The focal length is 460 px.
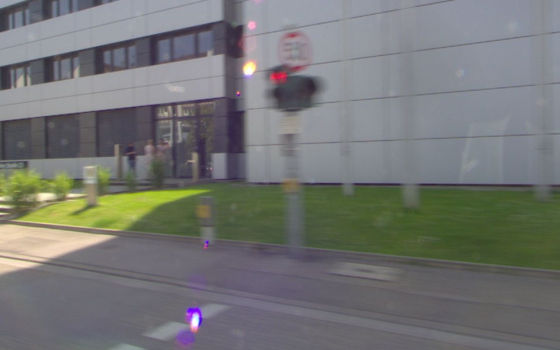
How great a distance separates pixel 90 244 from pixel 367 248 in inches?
192

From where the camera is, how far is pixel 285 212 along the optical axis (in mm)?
8967

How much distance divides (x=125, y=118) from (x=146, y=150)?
3929 millimetres

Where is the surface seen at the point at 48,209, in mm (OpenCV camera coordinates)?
(-5867, 851, 11131)

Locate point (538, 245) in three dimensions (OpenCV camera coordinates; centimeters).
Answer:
(342, 90, 676)

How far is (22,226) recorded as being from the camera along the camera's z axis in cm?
1004

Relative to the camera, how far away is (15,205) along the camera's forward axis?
420 inches

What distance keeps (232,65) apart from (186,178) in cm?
524

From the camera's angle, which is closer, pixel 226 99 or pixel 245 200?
pixel 245 200

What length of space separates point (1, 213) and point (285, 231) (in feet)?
25.9

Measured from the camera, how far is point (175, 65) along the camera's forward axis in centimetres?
2011

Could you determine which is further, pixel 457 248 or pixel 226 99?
pixel 226 99

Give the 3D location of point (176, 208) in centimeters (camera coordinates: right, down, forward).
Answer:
(-228, 72, 998)

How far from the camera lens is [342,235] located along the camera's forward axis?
7.70 m

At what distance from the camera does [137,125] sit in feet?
70.1

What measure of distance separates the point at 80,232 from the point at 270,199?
4.18m

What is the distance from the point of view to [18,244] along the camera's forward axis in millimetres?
8296

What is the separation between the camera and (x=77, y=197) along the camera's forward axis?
13.1m

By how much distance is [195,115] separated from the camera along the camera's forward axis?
24443 millimetres

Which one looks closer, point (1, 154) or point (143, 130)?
point (143, 130)

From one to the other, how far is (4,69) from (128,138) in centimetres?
1088

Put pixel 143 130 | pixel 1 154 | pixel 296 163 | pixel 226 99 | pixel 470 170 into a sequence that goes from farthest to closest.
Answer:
1. pixel 1 154
2. pixel 143 130
3. pixel 226 99
4. pixel 296 163
5. pixel 470 170

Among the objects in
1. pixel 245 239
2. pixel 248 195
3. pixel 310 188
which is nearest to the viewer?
pixel 245 239
